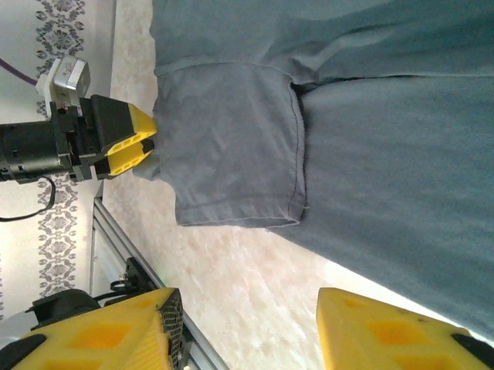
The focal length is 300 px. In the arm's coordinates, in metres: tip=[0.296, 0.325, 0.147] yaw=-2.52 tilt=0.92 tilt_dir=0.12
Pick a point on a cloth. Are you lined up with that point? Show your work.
Cloth: at (390, 77)
Spot straight below the gripper: (416, 237)
Gap right in the picture: about -0.018 m
Gap up in the picture: about 0.099 m
Picture right, in the arm's axes = (cos(yaw), sin(yaw)) = (cos(-2.52), sin(-2.52)) = (-0.813, -0.582)
Picture up, in the arm's axes = (-sin(yaw), cos(yaw)) = (0.582, -0.813)
Move = gap right * picture right + gap up * picture up = -0.018 * (-0.813, -0.582) + 0.099 * (0.582, -0.813) = (0.072, -0.070) m
Goal = tip + move = (0.296, 0.325) + (0.072, -0.070) = (0.368, 0.255) m
Length of the move = sqrt(0.072^2 + (-0.070)^2) = 0.100 m
Lined up (within 0.02 m)? 0.100 >= 0.02, so no
